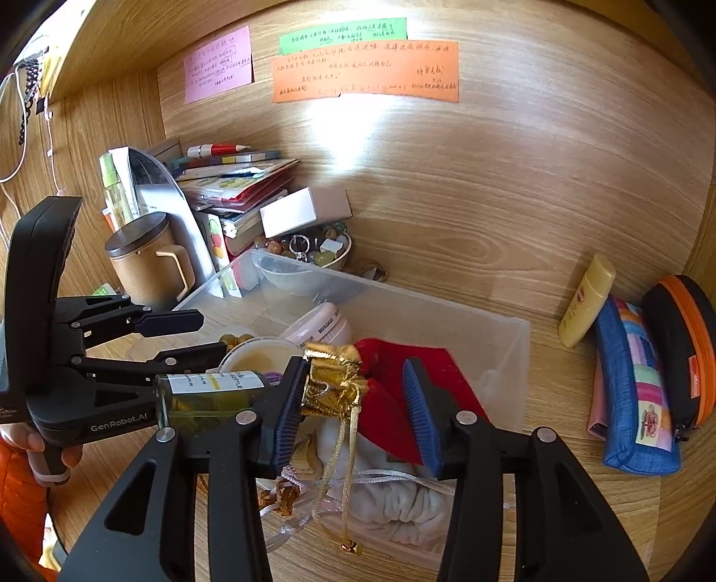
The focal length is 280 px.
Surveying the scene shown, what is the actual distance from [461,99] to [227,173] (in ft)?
0.818

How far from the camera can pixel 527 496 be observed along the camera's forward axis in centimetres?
4.9

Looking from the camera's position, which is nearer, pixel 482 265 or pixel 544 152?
pixel 544 152

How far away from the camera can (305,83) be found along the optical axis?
0.233 m

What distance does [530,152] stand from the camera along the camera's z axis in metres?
0.191

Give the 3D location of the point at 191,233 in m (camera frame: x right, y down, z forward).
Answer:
(-0.182, -0.072, 0.269)

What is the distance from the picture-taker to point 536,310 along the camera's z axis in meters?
0.279

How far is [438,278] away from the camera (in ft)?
1.031

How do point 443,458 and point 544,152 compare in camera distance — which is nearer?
point 443,458

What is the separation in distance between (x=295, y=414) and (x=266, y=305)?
0.237m

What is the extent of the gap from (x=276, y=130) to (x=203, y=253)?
17.3cm

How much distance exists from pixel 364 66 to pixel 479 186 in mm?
166

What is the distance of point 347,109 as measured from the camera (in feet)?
0.787

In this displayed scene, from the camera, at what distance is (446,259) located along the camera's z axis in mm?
298

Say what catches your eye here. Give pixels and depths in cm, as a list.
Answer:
- gold bow [331, 381]: 10.7 cm
- yellow tube [586, 305]: 19.9 cm
- bin [492, 340]: 18.6 cm

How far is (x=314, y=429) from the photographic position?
13.7 cm

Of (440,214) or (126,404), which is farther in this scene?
(440,214)

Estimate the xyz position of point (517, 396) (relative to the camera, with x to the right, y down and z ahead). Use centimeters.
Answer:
(9.0, 5.4, 12.6)
